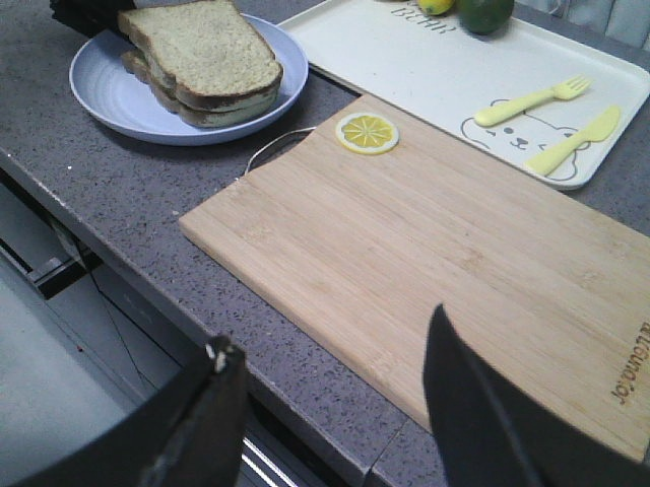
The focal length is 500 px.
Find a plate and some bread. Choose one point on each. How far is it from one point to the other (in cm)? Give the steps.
Plate: at (112, 93), depth ≈ 49.4 cm
Bread: at (206, 61), depth ≈ 45.3 cm
Gap in the image plane ≈ 10.3 cm
Depth gap = 49.4 - 45.3 = 4.1 cm
Total distance = √(gap in the image plane² + depth gap²) = √(10.3² + 4.1²) = 11.1 cm
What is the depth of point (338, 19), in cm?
63.0
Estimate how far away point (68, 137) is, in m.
0.46
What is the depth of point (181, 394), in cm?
8.6
